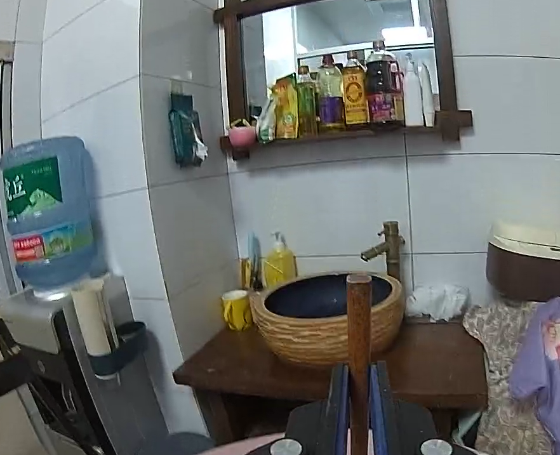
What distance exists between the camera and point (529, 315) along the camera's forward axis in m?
0.782

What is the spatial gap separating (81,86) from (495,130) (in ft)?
4.063

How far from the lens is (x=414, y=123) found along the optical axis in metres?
0.999

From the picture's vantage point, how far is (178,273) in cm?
108.0

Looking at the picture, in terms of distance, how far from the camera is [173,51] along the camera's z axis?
1.062m

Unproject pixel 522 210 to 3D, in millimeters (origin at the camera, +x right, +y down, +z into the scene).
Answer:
(705, -68, 992)

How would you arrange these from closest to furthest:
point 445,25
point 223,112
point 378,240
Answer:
point 445,25 → point 378,240 → point 223,112

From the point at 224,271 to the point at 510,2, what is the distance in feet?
4.134

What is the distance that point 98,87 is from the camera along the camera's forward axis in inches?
39.49

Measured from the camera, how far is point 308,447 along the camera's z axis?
0.077 m

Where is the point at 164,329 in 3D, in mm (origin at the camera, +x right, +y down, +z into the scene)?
(-337, 279, 1057)

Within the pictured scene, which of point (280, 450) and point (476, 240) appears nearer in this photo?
point (280, 450)

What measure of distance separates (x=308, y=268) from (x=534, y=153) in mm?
813

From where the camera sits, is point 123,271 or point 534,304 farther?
point 123,271

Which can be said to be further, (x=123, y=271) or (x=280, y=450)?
(x=123, y=271)

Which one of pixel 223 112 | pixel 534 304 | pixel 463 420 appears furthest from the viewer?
pixel 223 112

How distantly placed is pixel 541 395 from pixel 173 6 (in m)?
1.391

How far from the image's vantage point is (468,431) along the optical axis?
69.5 centimetres

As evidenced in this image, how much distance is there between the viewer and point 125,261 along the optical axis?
3.494 ft

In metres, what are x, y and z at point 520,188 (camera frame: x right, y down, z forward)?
(0.693, -0.132, 0.985)

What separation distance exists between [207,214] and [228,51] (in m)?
0.559

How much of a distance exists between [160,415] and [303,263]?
71.1cm

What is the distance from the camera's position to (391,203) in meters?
1.149
